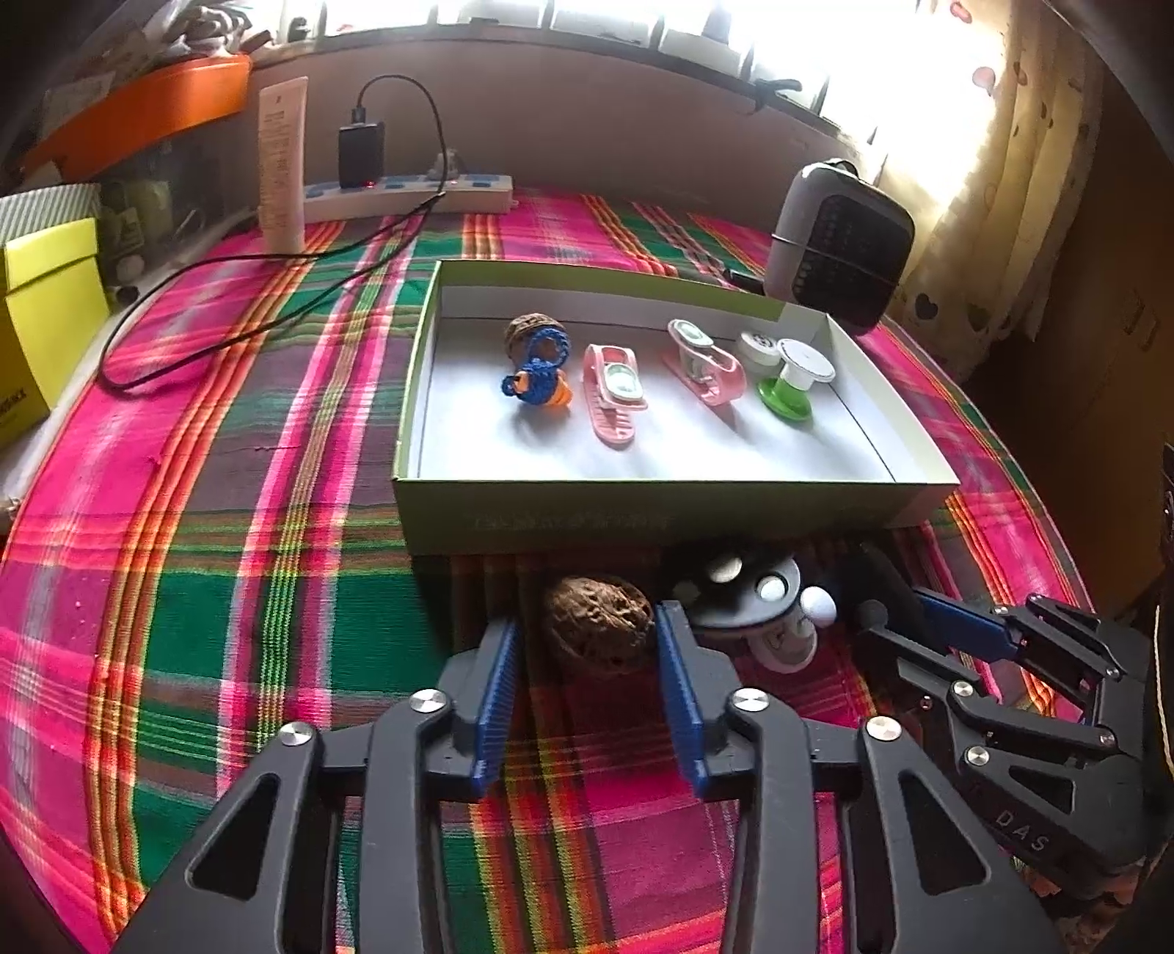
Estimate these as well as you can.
Where should a robot be, left or right of the power strip, to pull it away from the side edge of the picture it's nearest?
right
If you swept your gaze across the photo from one side edge to the other, which edge, left or right, should you start from to reach the power strip as late as possible?
right
If I tell someone to run a cable straight from the camera to one object, which needs less cable, the power strip or the walnut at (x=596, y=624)?
the walnut
With two side-by-side cameras at this spot, which would have the bigger pixel offset between views: the walnut or the power strip?
the walnut
